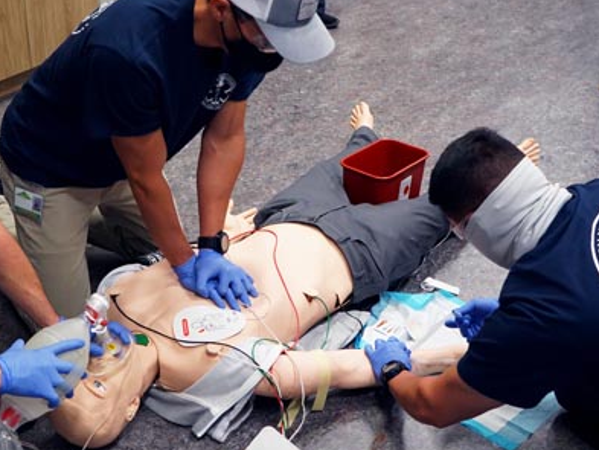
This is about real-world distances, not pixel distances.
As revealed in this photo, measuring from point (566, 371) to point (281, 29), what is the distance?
2.57 feet

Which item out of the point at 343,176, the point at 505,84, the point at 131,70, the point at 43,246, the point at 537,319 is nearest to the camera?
the point at 537,319

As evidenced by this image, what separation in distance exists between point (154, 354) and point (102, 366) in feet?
0.42

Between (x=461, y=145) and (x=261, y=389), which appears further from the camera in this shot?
(x=261, y=389)

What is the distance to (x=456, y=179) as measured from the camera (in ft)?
4.86

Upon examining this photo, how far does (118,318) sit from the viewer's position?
6.13 ft

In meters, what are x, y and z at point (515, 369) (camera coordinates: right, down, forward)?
(0.33, 0.22, 1.39)

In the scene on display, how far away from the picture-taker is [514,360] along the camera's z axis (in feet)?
4.54

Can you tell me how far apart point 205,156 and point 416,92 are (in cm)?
162

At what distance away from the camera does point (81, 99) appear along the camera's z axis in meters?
1.79

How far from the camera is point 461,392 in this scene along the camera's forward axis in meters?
1.52

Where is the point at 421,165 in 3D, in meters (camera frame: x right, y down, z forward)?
(0.34, -0.17, 2.43)

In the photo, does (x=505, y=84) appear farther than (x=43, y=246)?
Yes

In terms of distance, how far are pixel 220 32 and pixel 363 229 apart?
25.5 inches

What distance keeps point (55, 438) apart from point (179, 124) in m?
0.73

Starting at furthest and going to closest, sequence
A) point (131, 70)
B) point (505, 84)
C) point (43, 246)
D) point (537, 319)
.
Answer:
1. point (505, 84)
2. point (43, 246)
3. point (131, 70)
4. point (537, 319)

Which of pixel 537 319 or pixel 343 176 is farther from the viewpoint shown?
pixel 343 176

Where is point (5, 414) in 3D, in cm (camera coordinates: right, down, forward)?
(-57, 37, 164)

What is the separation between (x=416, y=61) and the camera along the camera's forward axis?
379 cm

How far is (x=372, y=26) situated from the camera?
419 cm

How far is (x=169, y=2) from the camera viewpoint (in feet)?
5.59

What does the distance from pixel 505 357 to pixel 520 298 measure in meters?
0.10

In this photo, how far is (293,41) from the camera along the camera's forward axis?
5.40 ft
